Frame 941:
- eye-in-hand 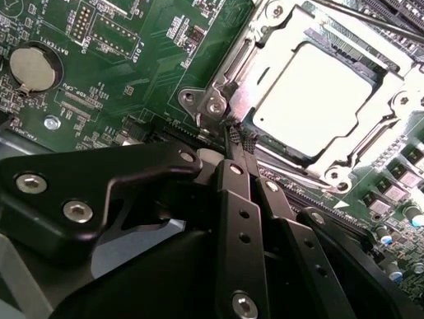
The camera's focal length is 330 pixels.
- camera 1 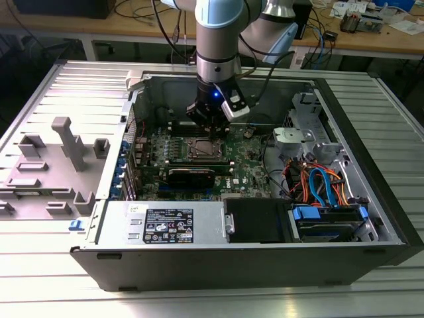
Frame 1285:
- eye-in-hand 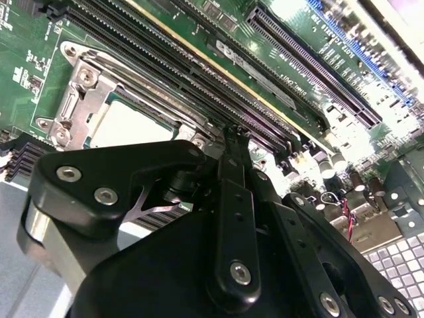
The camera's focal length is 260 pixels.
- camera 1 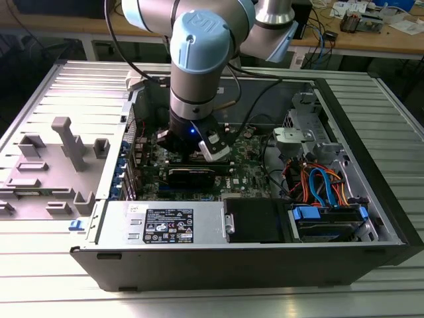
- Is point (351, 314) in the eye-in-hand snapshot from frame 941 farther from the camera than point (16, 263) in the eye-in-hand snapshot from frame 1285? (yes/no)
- no
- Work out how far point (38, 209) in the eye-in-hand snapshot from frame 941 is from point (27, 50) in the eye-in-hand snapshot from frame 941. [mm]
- around 101 millimeters
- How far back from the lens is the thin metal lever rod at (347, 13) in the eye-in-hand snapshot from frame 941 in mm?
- around 130 millimeters
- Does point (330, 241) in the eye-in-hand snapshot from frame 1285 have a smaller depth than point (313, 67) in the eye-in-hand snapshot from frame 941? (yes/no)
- yes
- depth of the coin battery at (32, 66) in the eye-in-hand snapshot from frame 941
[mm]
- around 142 millimeters
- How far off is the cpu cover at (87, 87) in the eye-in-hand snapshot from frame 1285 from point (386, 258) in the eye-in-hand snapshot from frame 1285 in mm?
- around 203 millimeters
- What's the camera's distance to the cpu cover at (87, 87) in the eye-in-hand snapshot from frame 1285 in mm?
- around 137 millimeters
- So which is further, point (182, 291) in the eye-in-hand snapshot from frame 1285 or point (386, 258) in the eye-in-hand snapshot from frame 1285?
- point (386, 258) in the eye-in-hand snapshot from frame 1285
